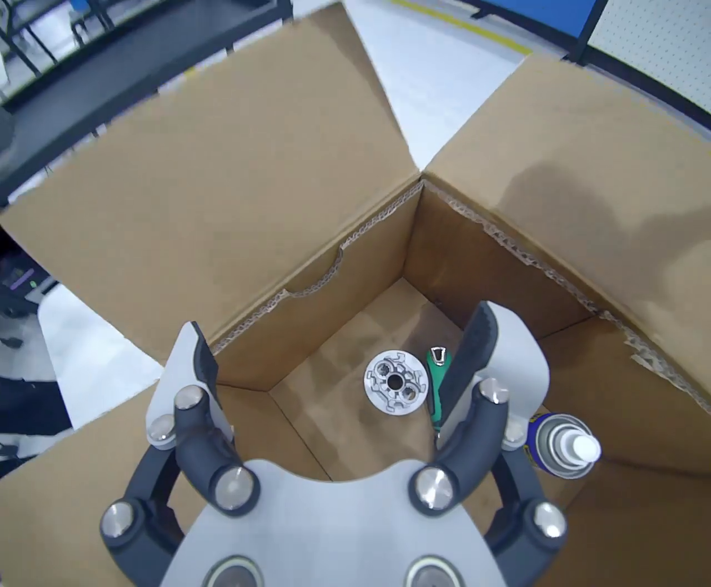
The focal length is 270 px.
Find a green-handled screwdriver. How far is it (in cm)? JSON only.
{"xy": [437, 357], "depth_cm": 28.5}
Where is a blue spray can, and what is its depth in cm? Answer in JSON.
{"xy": [559, 445], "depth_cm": 17.6}
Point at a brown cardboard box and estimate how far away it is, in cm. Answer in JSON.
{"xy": [297, 233], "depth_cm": 17.9}
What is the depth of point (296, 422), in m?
0.293
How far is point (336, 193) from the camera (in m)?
0.183
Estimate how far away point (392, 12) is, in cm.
178.5
